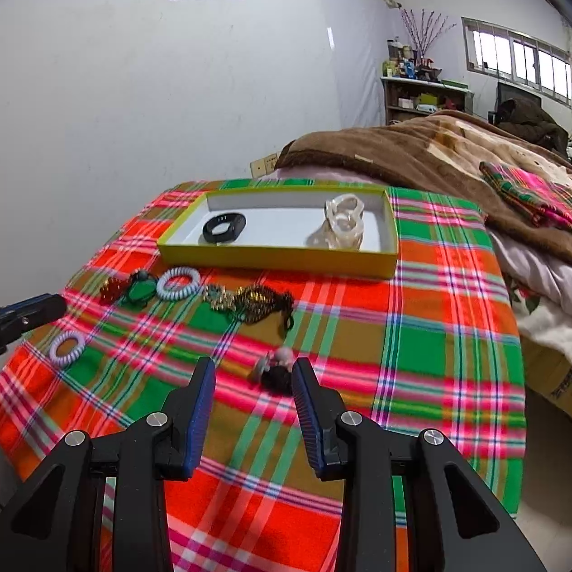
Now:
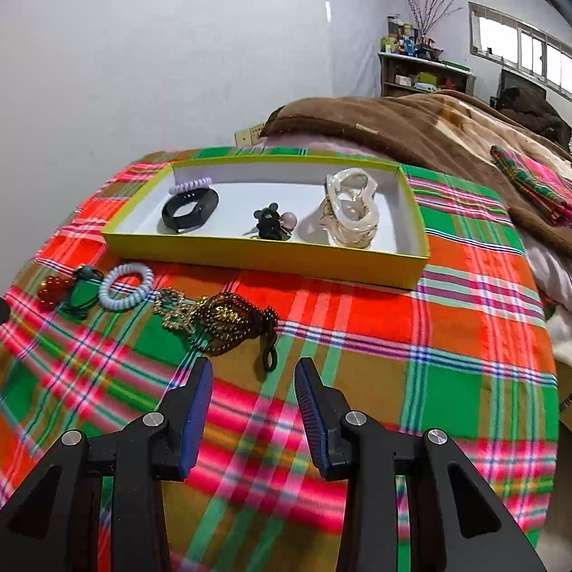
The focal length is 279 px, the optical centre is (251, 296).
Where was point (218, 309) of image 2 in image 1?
[252, 294]
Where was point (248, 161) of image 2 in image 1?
[266, 191]
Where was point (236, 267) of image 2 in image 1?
[262, 267]
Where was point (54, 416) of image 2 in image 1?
[120, 377]
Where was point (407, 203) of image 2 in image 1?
[389, 218]
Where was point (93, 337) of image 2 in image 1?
[153, 320]
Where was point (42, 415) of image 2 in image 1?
[108, 378]
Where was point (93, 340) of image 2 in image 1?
[153, 321]
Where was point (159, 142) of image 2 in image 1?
[181, 172]
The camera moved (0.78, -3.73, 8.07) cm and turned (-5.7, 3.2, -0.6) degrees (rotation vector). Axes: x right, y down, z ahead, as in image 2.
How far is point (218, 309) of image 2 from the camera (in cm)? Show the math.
In image 1: (252, 294)
Lens distortion: small
With the camera's turn undone = (252, 294) rotated by (5.7, -3.2, 0.6) degrees = (237, 266)
Disparity in y = 266 - 309 = -43 px
Pixels from centre = 266 - 296 = -30 px
Depth = (focal length * move down - pixels from centre * move ahead) / disparity = (279 * (-3.73) - (-30) * 8.07) / (-43) = (-1040.67 - (-242.1)) / (-43) = -798.57 / (-43) = 18.6 cm
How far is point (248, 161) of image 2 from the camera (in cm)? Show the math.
In image 1: (266, 191)
Lens distortion: too large to triangulate
Depth by eye ≈ 29.7 cm
